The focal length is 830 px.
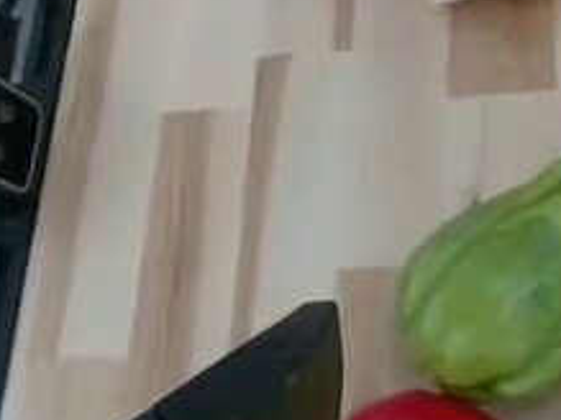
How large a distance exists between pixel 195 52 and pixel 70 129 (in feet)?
0.223

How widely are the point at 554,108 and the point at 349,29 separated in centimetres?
10.2

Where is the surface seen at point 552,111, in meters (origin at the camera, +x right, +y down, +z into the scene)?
(0.112, -0.041, 0.331)

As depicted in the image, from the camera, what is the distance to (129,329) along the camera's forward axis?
36.7cm

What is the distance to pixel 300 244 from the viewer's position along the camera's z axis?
13.83 inches

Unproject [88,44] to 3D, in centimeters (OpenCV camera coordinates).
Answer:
(-8.9, -8.0, 42.4)

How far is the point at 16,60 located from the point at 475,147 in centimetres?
23.0

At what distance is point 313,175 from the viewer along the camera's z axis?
1.181 ft

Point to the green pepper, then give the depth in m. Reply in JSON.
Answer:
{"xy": [528, 277], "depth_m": 0.259}

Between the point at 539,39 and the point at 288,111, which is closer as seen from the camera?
the point at 539,39

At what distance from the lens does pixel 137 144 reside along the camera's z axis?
39.6 centimetres

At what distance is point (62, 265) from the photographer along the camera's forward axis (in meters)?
0.388

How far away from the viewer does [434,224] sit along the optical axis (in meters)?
0.333

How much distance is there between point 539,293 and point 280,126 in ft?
0.509

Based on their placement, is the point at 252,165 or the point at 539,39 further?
the point at 252,165

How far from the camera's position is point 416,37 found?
1.194ft

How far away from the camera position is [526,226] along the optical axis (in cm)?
26.8

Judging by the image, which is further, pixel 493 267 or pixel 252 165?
pixel 252 165
